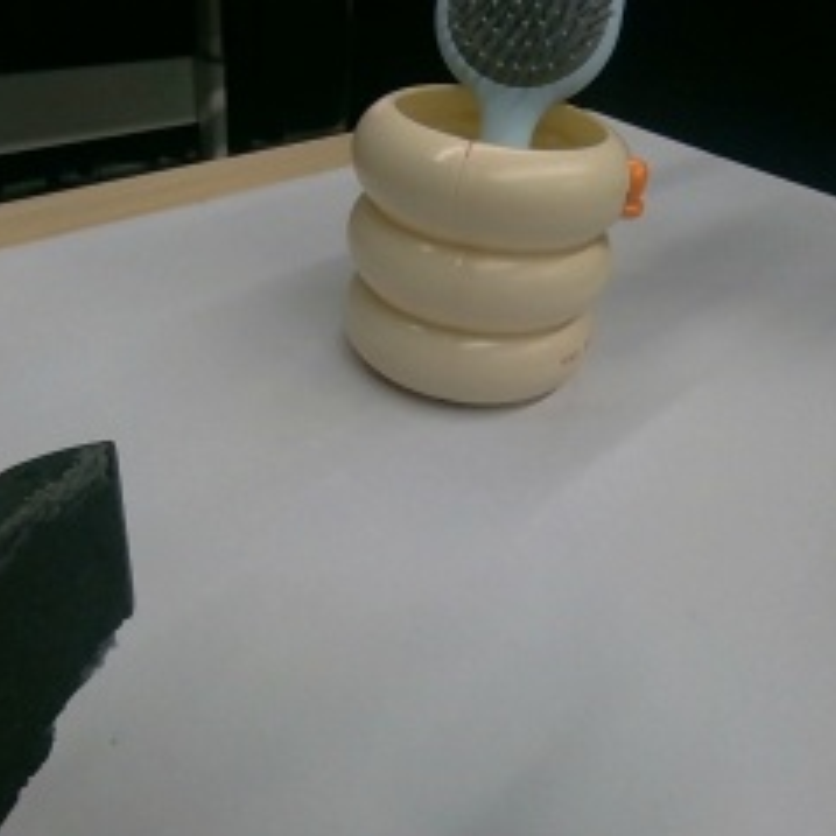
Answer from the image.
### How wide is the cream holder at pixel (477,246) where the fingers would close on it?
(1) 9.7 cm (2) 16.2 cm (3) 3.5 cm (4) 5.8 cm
(1) 9.7 cm

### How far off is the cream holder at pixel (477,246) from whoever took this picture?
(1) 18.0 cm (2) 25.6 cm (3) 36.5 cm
(2) 25.6 cm

